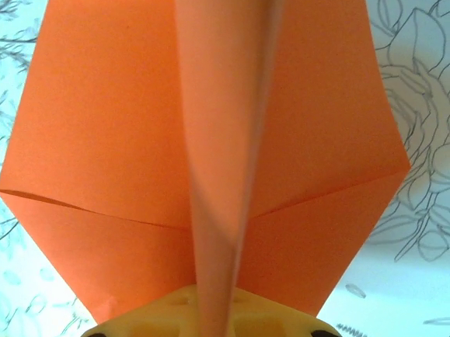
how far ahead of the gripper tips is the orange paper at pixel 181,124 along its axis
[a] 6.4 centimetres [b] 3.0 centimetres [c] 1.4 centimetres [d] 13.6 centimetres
c
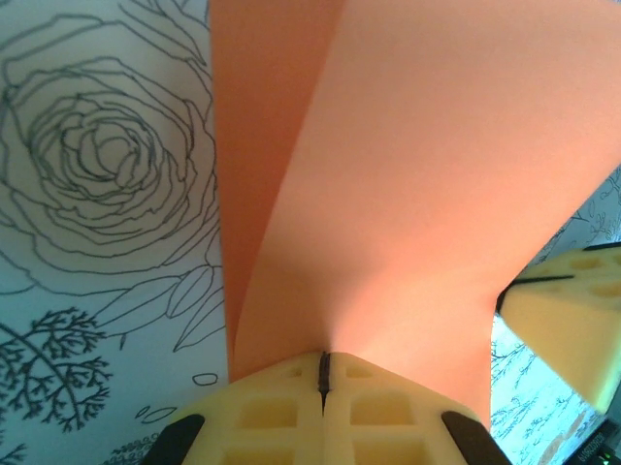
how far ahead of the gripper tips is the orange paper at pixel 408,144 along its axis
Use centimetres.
0.8 centimetres
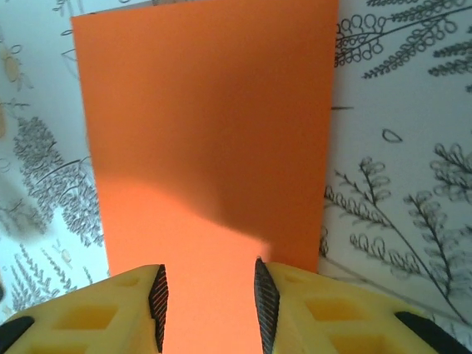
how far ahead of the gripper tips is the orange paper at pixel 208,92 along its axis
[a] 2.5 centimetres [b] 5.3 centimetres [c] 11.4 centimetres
a
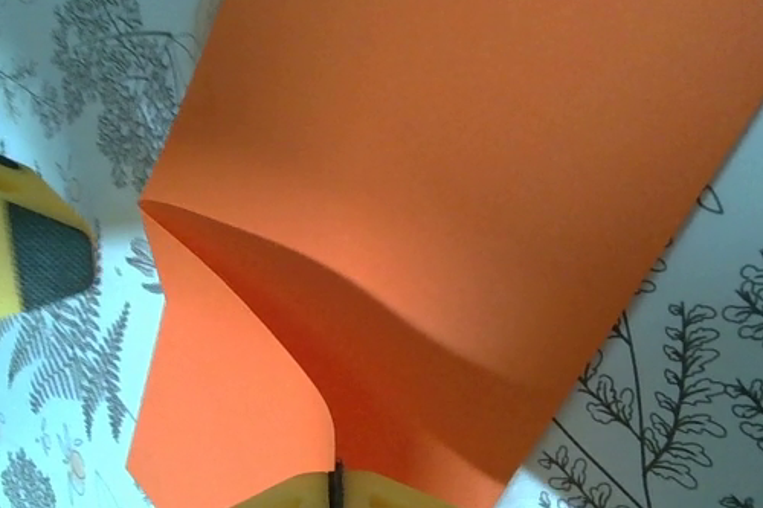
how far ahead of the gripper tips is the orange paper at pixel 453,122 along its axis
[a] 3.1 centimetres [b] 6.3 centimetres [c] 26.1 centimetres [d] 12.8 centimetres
a
